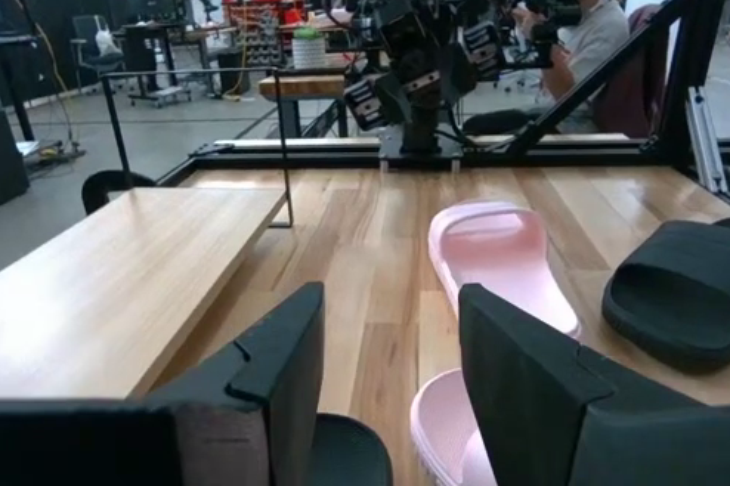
To grab the pink slide @ (x=488, y=240) from the side while staying clear of the black slide @ (x=698, y=285), approach from its left or right side, camera's view?
Answer:
left
From the camera's view, does putting your hand on the left side of the black slide @ (x=698, y=285) and pushing move the black slide @ (x=698, y=285) toward the pink slide @ (x=488, y=240)?
Answer:
no
